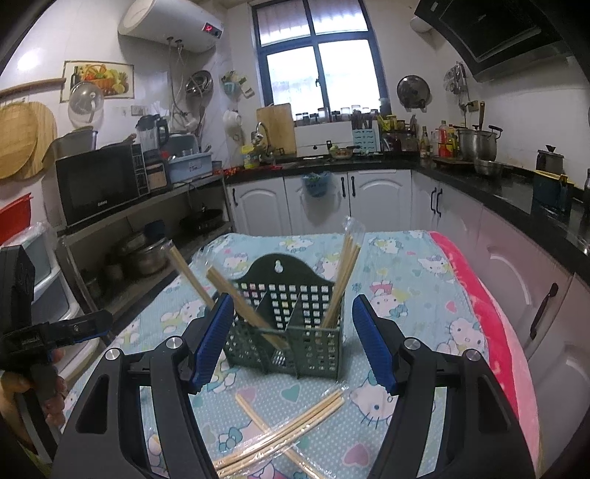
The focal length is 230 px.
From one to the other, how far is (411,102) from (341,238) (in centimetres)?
156.3

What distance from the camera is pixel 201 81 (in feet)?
4.467

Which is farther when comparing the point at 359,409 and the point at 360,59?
the point at 360,59

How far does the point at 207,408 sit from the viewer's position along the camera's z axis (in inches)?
9.17

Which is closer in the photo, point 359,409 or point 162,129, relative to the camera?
point 359,409

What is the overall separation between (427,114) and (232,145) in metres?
1.676

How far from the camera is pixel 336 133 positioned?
171.0cm

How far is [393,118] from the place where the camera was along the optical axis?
1464mm

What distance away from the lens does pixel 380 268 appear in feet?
1.650

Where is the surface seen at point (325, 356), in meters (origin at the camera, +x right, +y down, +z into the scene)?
(0.039, 0.141, 0.251)

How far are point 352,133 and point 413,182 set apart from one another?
74.7 centimetres

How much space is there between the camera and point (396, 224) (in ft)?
4.425

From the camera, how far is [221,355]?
0.329 m

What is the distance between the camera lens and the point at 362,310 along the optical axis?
0.335 feet

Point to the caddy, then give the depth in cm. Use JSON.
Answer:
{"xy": [288, 327], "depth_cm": 24.1}

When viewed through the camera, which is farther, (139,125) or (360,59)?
(360,59)

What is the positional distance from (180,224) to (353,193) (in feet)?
3.897

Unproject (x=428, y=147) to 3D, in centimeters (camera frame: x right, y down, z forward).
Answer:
(104.8, -73.6, 141.7)
